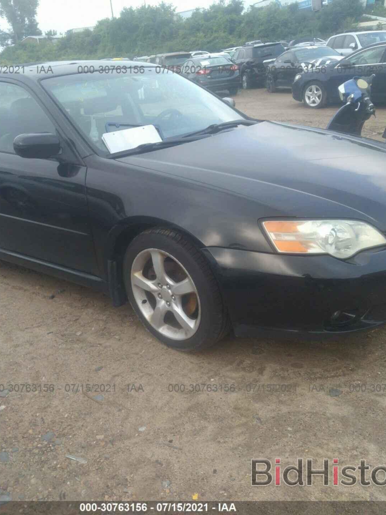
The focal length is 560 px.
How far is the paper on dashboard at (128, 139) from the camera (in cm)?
352.9
